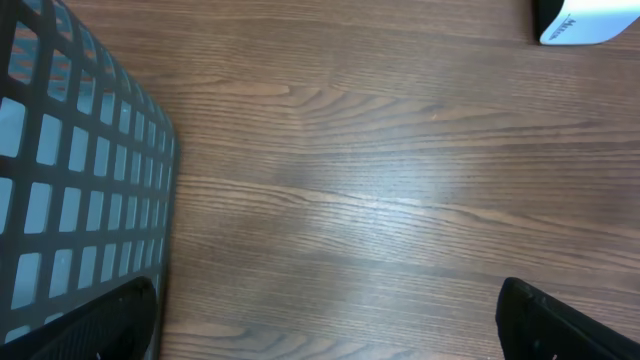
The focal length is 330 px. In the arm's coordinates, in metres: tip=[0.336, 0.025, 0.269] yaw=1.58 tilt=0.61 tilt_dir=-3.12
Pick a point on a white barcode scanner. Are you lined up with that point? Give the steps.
White barcode scanner: pixel (574, 21)
Where the gripper would land if it went straight down: (320, 248)
Error right in the picture ≈ 0.276 m
Error up in the picture ≈ 0.250 m
Picture right, in the arm's axes = (cos(yaw), sin(yaw)) = (cos(1.58), sin(1.58)) = (-0.009, 1.000)
Picture up, in the arm's axes = (-sin(yaw), cos(yaw)) = (-1.000, -0.009)
Move = error right × picture right + error up × picture up = 0.276 × (-0.009, 1.000) + 0.250 × (-1.000, -0.009) = (-0.252, 0.274) m
Goal = tip + move = (0.336, 0.025) + (-0.252, 0.274) = (0.084, 0.299) m
Length of the move = √((-0.252)² + 0.274²) = 0.372 m
Lined up (within 0.02 m)? 0.372 ≥ 0.02, so no
